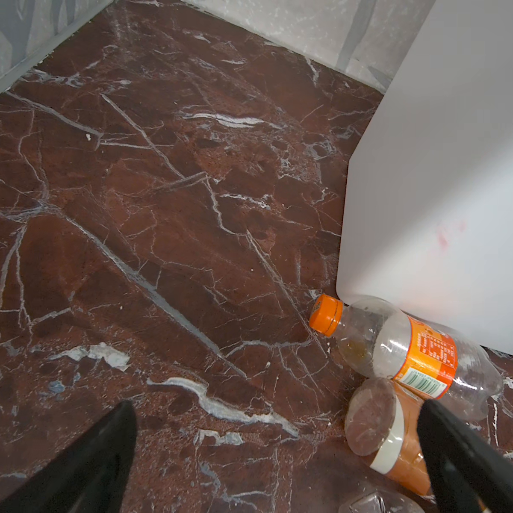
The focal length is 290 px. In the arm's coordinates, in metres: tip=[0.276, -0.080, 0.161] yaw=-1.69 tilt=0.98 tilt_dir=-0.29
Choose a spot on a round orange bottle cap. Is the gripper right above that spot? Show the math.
Round orange bottle cap: at (326, 316)
Going straight down, the gripper lands at: (225, 421)
Gap right in the picture ≈ 0.071 m
Gap up in the picture ≈ 0.070 m
Picture right, in the arm's axes = (cos(yaw), sin(yaw)) = (cos(-1.69), sin(-1.69)) = (-0.119, -0.993)
Picture up, in the arm's axes = (-sin(yaw), cos(yaw)) = (0.993, -0.119)
Move = gap right × picture right + gap up × picture up = 0.071 × (-0.119, -0.993) + 0.070 × (0.993, -0.119) = (0.061, -0.079) m
New position = tip + move = (0.276, -0.080) + (0.061, -0.079) = (0.337, -0.159) m
Length of the move = √(0.061² + (-0.079)²) = 0.100 m
Lined up (within 0.02 m)? 0.100 ≥ 0.02, so no
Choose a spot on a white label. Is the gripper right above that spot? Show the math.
White label: at (417, 380)
Going straight down, the gripper lands at: (225, 421)
Gap right in the picture ≈ 0.142 m
Gap up in the picture ≈ 0.026 m
Picture right, in the arm's axes = (cos(yaw), sin(yaw)) = (cos(-1.69), sin(-1.69)) = (-0.119, -0.993)
Picture up, in the arm's axes = (-sin(yaw), cos(yaw)) = (0.993, -0.119)
Move = gap right × picture right + gap up × picture up = 0.142 × (-0.119, -0.993) + 0.026 × (0.993, -0.119) = (0.009, -0.144) m
New position = tip + move = (0.276, -0.080) + (0.009, -0.144) = (0.285, -0.224) m
Length of the move = √(0.009² + (-0.144)²) = 0.144 m
Lined up (within 0.02 m)? 0.144 ≥ 0.02, so no
